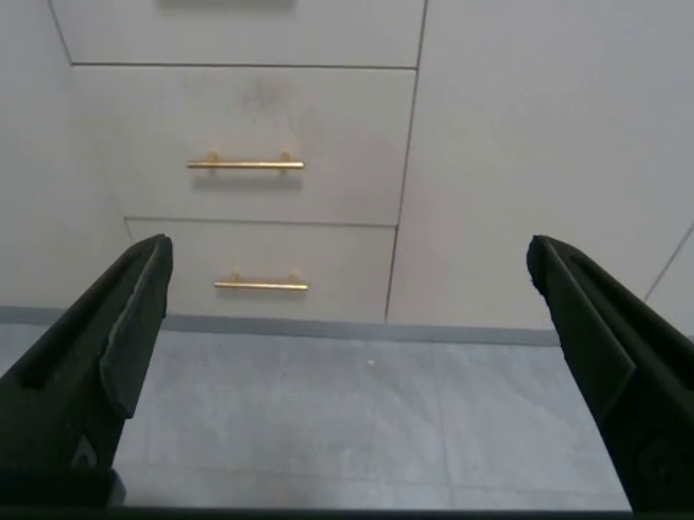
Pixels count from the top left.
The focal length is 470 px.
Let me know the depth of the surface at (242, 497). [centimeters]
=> Its depth is about 68.9 centimeters.
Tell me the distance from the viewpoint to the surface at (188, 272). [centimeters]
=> 78.2 centimeters from the camera.
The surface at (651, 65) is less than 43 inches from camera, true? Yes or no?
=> yes
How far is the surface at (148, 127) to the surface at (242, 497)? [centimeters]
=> I'd say 54.0 centimeters.
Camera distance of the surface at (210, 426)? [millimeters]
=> Around 759 millimeters.
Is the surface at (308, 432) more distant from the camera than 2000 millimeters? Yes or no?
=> no
